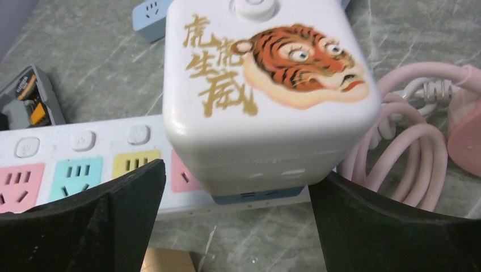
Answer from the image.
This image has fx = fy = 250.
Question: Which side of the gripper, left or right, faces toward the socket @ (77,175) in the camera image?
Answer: left

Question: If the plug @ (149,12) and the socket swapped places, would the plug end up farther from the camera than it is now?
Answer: no

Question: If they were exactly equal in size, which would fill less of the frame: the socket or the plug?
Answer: the plug

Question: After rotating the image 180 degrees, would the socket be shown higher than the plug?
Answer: yes

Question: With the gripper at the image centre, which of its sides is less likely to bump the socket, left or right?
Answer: right

